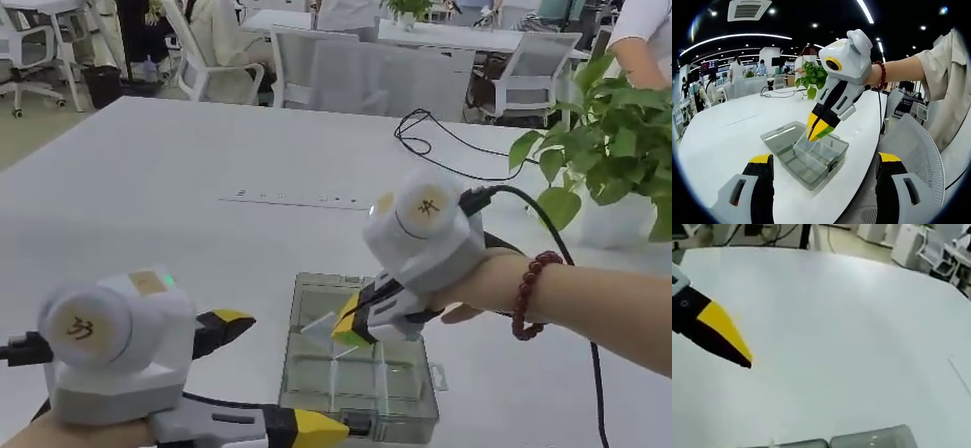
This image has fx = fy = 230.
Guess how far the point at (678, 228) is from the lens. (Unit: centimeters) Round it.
~172cm.
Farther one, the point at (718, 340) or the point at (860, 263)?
The point at (860, 263).
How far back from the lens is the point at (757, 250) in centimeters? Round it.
~65cm.
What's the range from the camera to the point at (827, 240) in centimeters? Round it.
~370cm.
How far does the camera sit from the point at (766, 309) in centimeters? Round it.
~42cm.
